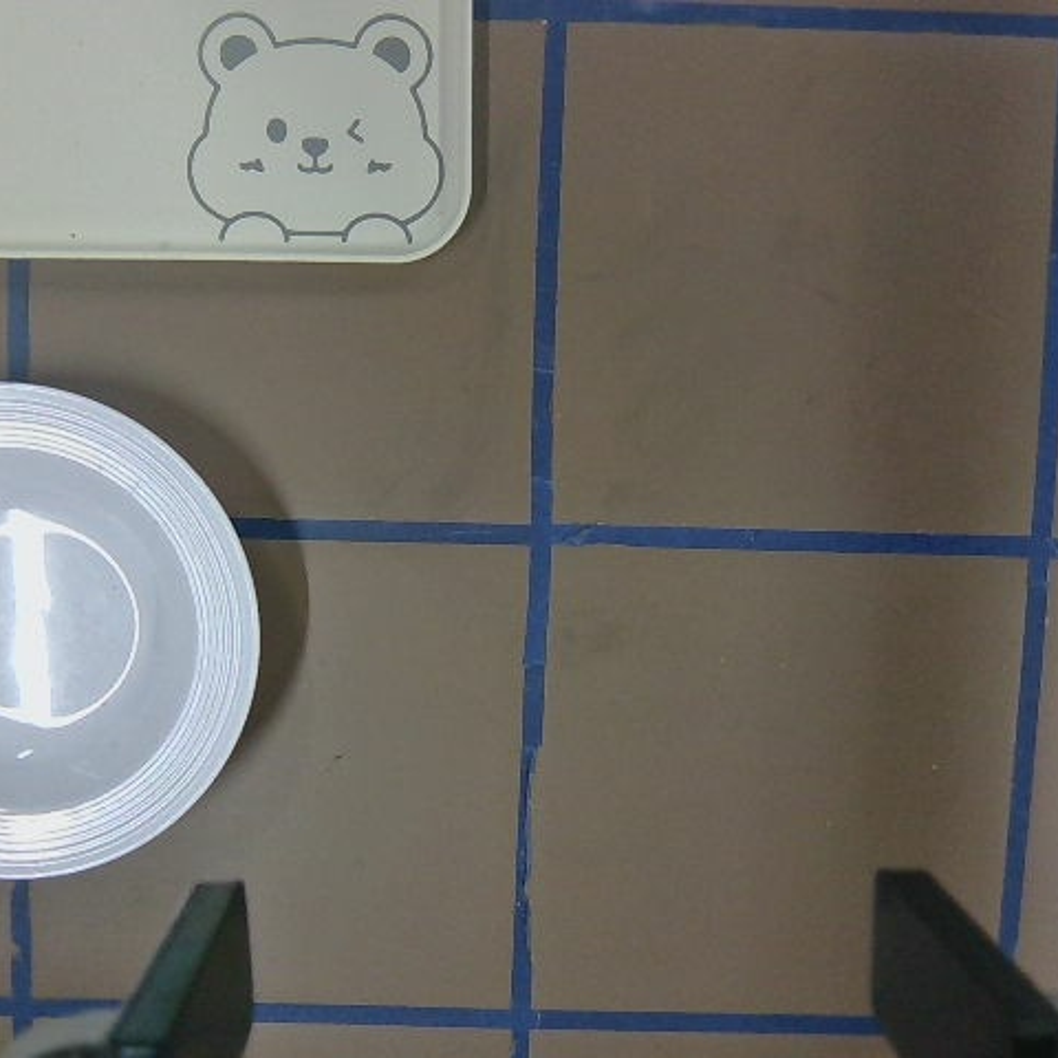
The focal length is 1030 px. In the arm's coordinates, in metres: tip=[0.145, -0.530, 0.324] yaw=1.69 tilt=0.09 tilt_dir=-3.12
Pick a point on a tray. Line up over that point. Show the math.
Tray: pixel (34, 135)
Going straight down, the gripper lands at: (500, 636)
Error right in the picture ≈ -0.207 m
Error up in the picture ≈ 0.237 m
Picture right, in the arm's axes = (cos(yaw), sin(yaw)) = (cos(1.69), sin(1.69)) = (-0.119, 0.993)
Picture up, in the arm's axes = (-sin(yaw), cos(yaw)) = (-0.993, -0.119)
Move = error right × picture right + error up × picture up = -0.207 × (-0.119, 0.993) + 0.237 × (-0.993, -0.119) = (-0.211, -0.234) m
Target = tip + move = (0.145, -0.530) + (-0.211, -0.234) = (-0.066, -0.764) m
Length of the move = √((-0.211)² + (-0.234)²) = 0.315 m
Lined up before moving (within 0.02 m)? 0.315 ≥ 0.02, so no
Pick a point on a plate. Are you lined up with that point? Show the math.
Plate: pixel (9, 627)
Going straight down, the gripper lands at: (500, 636)
Error right in the picture ≈ -0.232 m
Error up in the picture ≈ 0.012 m
Picture right, in the arm's axes = (cos(yaw), sin(yaw)) = (cos(1.69), sin(1.69)) = (-0.119, 0.993)
Picture up, in the arm's axes = (-sin(yaw), cos(yaw)) = (-0.993, -0.119)
Move = error right × picture right + error up × picture up = -0.232 × (-0.119, 0.993) + 0.012 × (-0.993, -0.119) = (0.016, -0.232) m
Target = tip + move = (0.145, -0.530) + (0.016, -0.232) = (0.161, -0.762) m
Length of the move = √(0.016² + (-0.232)²) = 0.233 m
Lined up (within 0.02 m)? 0.233 ≥ 0.02, so no
